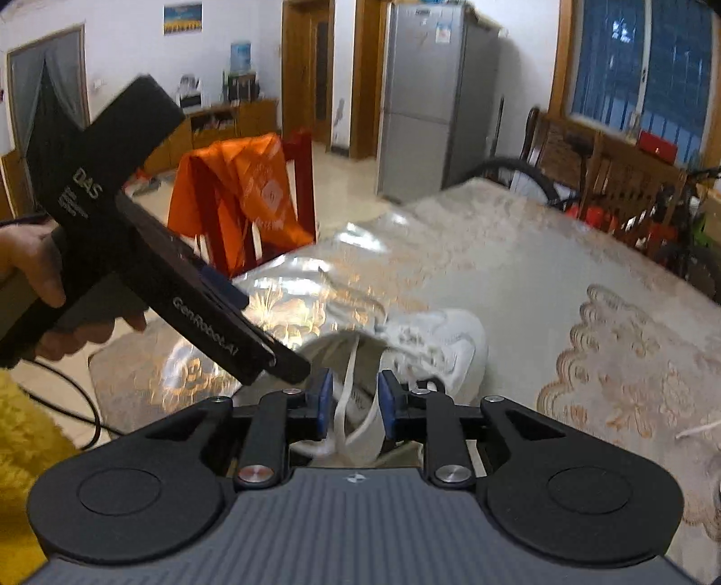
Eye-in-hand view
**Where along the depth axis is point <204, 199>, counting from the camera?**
I'd estimate 747 mm.

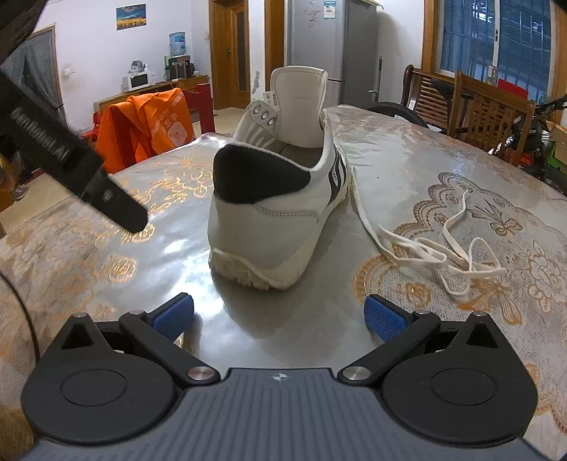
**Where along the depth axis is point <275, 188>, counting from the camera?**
I'd estimate 112 mm.

